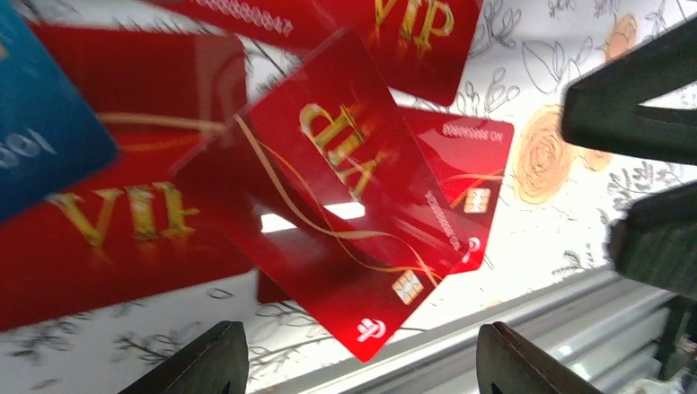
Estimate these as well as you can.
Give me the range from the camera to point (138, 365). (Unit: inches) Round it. 3 in
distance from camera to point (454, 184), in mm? 123 mm
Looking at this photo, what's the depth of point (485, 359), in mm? 83 mm
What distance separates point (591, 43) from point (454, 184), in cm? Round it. 8 cm
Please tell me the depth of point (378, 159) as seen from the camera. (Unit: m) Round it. 0.11 m
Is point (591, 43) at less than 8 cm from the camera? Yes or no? no
